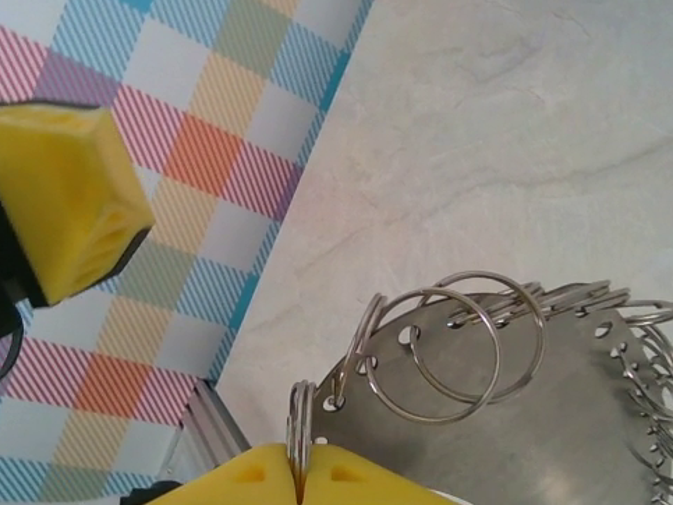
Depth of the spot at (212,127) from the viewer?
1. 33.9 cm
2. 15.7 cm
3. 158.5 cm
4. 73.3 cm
4.
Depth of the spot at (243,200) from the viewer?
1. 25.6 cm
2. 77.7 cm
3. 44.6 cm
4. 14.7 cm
2.
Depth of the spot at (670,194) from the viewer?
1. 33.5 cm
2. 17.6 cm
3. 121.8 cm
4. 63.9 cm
1.
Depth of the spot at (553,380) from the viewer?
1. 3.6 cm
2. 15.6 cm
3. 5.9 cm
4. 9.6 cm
2.
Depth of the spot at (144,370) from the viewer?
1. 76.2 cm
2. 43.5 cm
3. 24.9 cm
1.
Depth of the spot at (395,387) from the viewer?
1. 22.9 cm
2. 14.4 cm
2.
